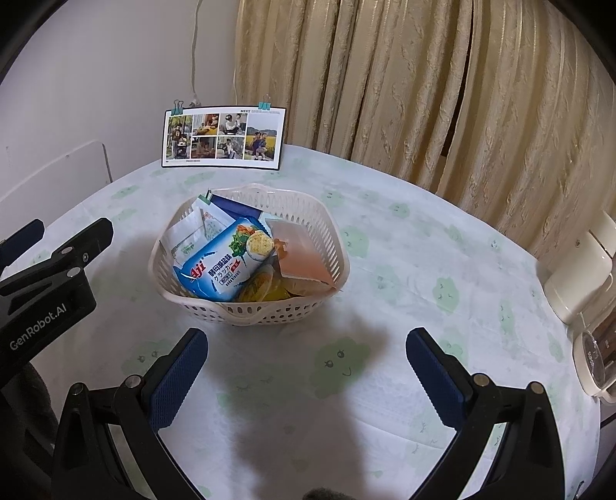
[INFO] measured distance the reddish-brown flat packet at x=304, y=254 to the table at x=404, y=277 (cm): 18
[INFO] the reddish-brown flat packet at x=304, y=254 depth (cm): 18
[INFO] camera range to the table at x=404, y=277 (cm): 30
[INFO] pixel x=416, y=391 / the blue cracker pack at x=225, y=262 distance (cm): 21
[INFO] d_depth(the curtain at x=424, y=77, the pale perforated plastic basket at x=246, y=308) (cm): 41
